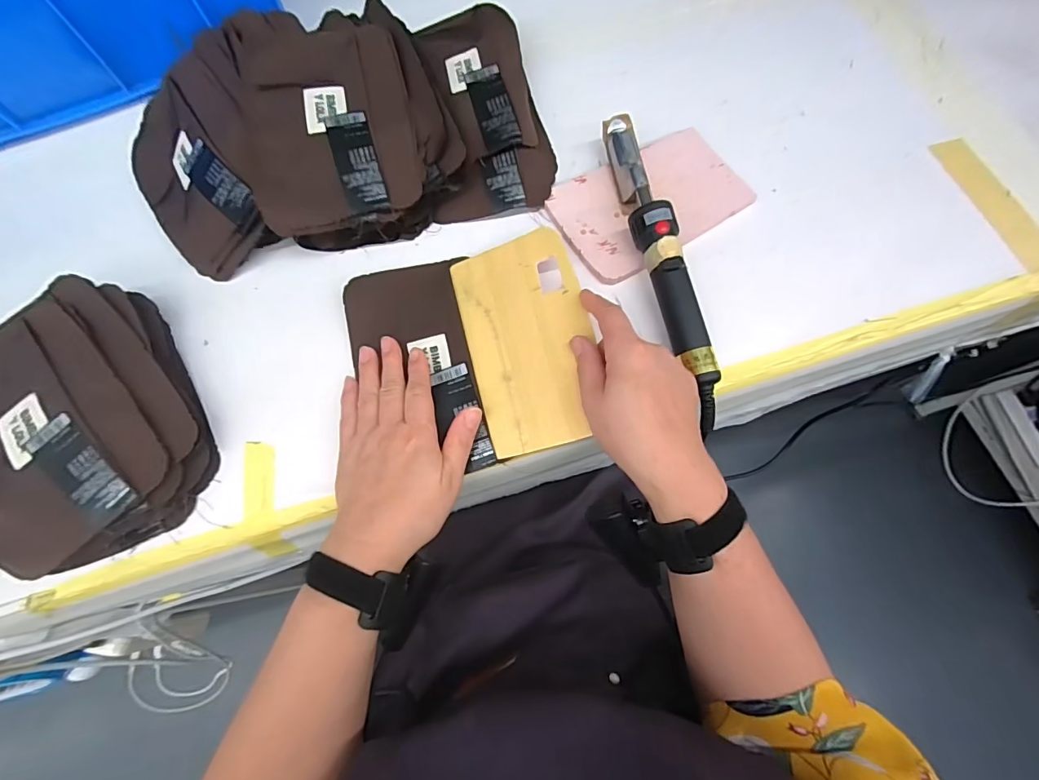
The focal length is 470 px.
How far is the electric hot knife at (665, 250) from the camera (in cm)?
40.9
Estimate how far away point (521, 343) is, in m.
0.385
